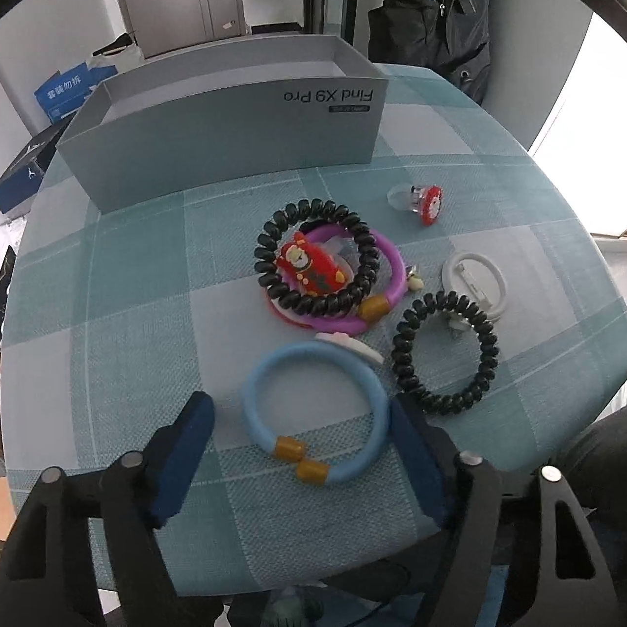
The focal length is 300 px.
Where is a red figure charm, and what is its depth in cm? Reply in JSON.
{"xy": [310, 269], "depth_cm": 11.5}
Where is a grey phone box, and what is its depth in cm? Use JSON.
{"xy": [222, 137], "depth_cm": 13.4}
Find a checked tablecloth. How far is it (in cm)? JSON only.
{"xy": [128, 284], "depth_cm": 13.9}
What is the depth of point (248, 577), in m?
0.091
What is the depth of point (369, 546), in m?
0.096
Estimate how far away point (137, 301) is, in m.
0.135
